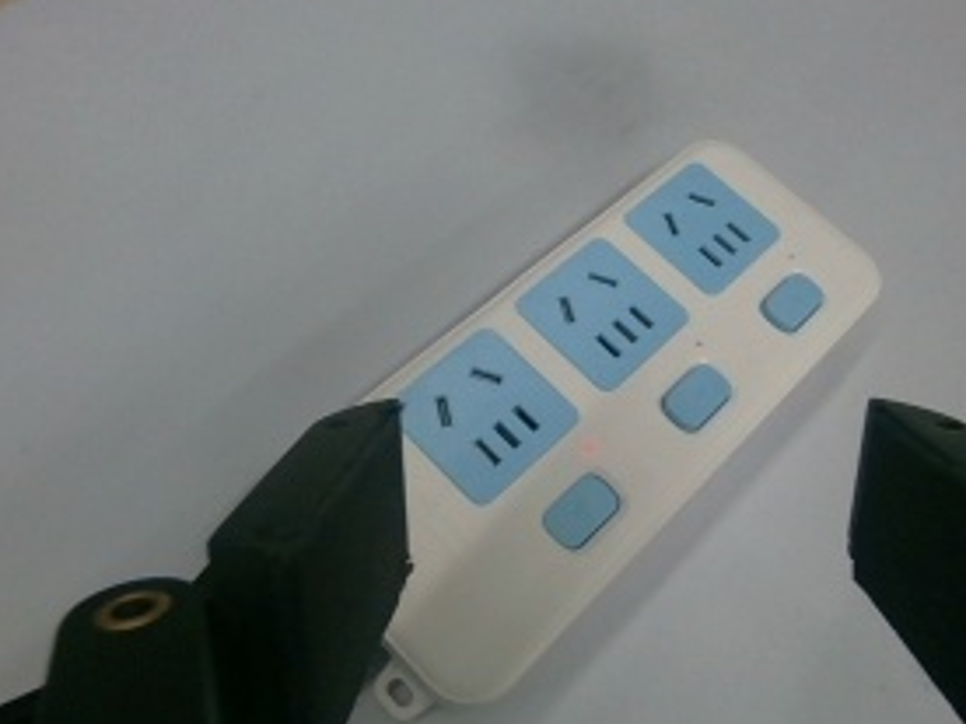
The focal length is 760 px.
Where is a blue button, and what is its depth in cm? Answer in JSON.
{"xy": [586, 505], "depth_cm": 17.6}
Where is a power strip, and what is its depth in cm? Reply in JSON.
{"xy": [596, 389], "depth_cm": 18.8}
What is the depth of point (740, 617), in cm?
20.1
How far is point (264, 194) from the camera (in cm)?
23.1
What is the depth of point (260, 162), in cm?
23.5
